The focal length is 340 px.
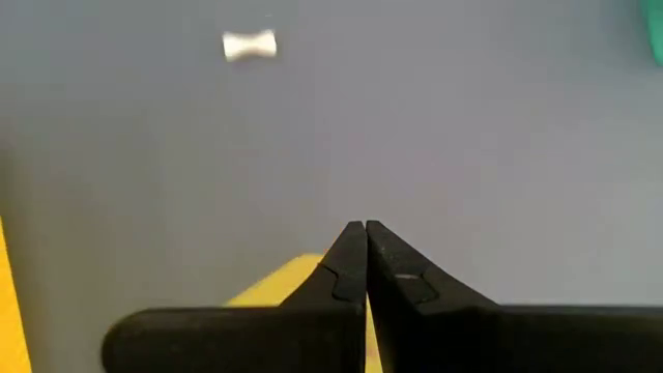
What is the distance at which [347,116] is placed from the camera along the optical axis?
0.607 ft

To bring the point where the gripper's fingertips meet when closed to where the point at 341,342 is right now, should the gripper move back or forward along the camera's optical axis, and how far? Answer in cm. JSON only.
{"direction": "back", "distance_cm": 7.4}

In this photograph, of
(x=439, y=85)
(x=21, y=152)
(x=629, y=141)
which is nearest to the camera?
(x=21, y=152)

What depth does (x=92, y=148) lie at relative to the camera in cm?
15.9

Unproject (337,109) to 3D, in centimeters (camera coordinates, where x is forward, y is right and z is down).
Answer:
(18.3, 0.3, -4.2)

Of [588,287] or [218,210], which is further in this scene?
[588,287]

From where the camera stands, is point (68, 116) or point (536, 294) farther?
point (536, 294)

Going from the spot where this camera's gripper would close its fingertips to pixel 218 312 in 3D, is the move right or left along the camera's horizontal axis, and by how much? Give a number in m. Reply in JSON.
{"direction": "left", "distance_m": 0.023}

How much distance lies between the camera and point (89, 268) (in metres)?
0.169

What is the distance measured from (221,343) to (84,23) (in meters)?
0.175

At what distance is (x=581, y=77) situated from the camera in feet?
0.710

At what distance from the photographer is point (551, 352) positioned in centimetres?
3.6

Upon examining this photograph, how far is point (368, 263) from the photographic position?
0.275ft

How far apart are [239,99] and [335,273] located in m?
0.126

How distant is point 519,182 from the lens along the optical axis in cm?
22.0

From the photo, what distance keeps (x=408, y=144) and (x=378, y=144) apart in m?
0.019

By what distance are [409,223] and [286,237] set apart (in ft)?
0.247

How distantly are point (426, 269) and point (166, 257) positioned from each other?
0.496 ft

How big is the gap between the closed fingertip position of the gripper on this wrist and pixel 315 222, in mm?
86

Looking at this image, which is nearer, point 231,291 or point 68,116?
point 68,116

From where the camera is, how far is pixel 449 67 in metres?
0.194

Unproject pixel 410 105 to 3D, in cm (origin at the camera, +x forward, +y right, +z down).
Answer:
(19.3, 4.6, -4.7)

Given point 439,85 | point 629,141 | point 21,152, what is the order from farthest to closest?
point 629,141 > point 439,85 > point 21,152

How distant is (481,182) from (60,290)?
24.2 centimetres

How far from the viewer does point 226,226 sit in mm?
181

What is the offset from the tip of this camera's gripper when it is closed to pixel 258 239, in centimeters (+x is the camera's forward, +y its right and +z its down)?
(7.7, -5.1, 1.1)

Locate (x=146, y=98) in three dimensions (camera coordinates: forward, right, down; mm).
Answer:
(161, -88, -42)
